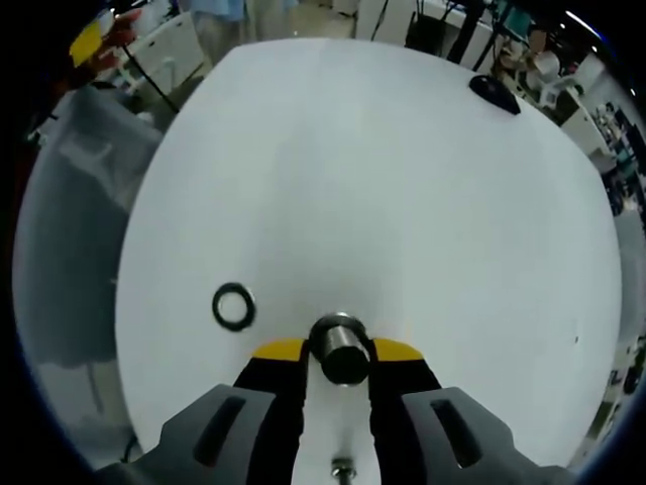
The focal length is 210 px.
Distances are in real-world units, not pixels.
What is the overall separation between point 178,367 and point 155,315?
47 millimetres

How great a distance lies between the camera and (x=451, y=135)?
177 millimetres

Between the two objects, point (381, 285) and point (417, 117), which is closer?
point (381, 285)

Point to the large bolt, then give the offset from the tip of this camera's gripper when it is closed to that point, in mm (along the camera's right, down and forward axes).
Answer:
[340, 349], offset (0, -24, -53)

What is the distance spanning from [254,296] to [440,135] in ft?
0.730

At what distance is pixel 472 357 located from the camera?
12.6 centimetres

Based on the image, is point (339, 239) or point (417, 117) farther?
point (417, 117)

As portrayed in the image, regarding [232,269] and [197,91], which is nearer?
[232,269]

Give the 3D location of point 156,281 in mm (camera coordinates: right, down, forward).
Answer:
(-149, 29, 137)

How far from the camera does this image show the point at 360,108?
0.181 m

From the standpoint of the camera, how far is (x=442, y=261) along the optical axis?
14.5 centimetres

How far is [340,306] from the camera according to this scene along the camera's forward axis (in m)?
0.137

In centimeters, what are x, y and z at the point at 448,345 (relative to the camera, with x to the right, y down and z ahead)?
(8.7, 7.3, 13.0)

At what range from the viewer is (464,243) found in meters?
0.149

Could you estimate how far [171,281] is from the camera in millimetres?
137

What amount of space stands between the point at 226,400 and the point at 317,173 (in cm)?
15.6

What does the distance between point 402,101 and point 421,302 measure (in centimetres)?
20.6

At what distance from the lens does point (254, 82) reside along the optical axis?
19.5 centimetres
